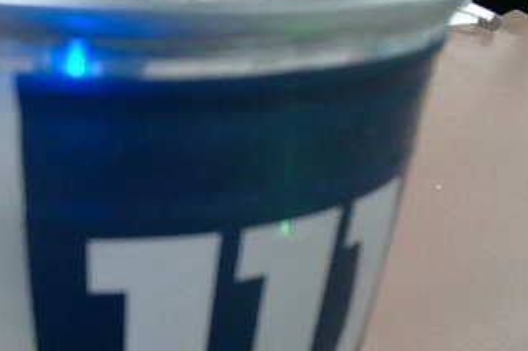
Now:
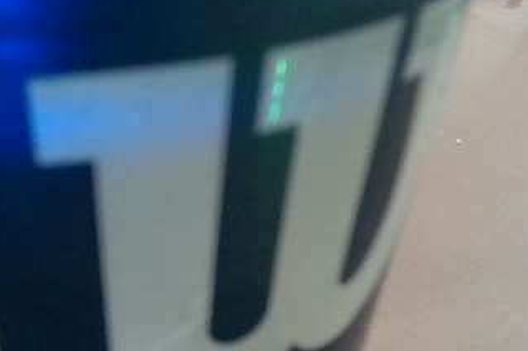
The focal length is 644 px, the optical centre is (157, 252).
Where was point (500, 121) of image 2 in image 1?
[477, 164]
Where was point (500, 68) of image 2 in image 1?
[475, 109]
